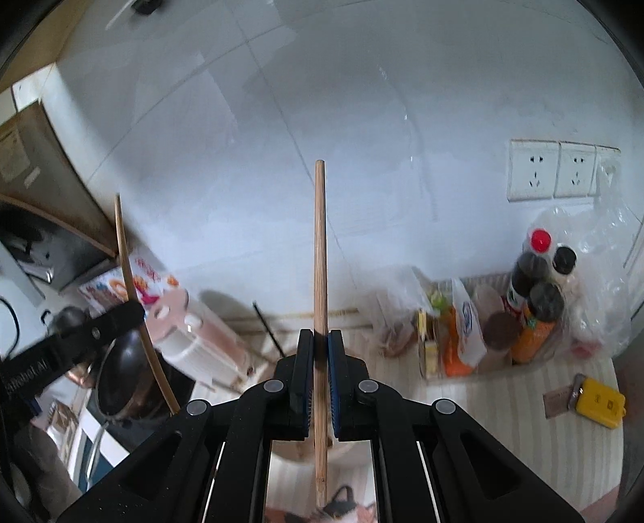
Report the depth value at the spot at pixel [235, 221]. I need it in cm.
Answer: 37.1
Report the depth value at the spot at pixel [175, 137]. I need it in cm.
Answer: 27.3
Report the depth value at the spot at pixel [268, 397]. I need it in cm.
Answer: 6.9
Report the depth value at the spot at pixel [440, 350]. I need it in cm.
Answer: 34.1
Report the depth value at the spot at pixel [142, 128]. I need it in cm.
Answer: 25.8
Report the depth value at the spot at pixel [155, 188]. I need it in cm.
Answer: 33.6
